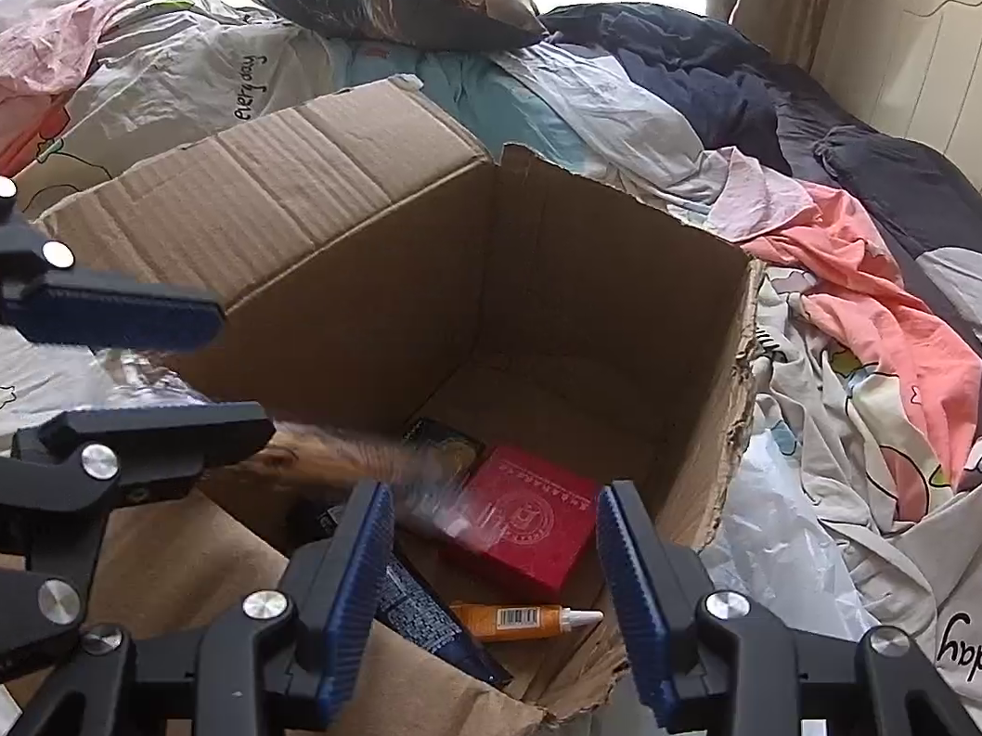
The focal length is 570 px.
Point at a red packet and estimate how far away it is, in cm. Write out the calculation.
Position in the image: (525, 512)
Edges: (462, 491), (583, 552)
Size in the image = √((583 − 462)² + (552 − 491)²) = 136 px
Actual size ≈ 6.8 cm
Depth = focal length × actual size ÷ size in the image = 570 × 6.8 ÷ 136 = 28.5 cm
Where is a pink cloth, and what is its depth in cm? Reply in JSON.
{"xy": [860, 303], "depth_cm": 46.5}
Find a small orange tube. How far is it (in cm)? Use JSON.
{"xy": [484, 621], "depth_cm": 25.0}
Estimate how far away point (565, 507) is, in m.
0.283
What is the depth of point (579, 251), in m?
0.326
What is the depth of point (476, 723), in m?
0.100
